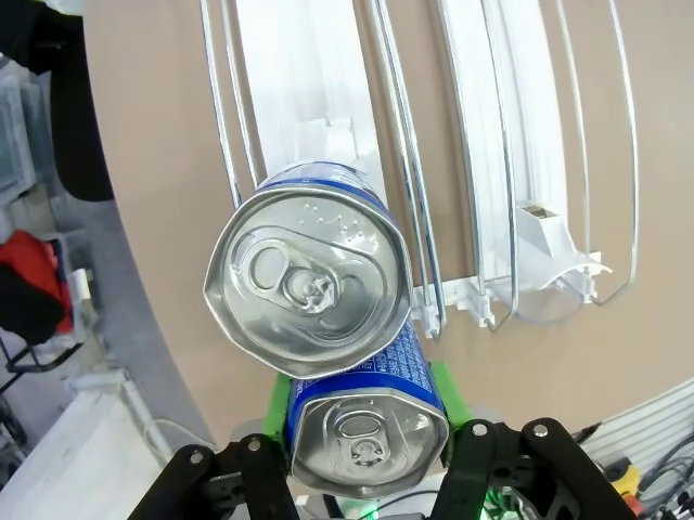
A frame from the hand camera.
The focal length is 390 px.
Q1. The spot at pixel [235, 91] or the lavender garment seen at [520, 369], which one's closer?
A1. I can't answer that: there isn't a lavender garment in the photo.

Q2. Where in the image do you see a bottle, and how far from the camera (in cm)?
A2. This photo doesn't show any bottle.

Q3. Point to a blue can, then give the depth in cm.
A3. [369, 444], 10.8 cm

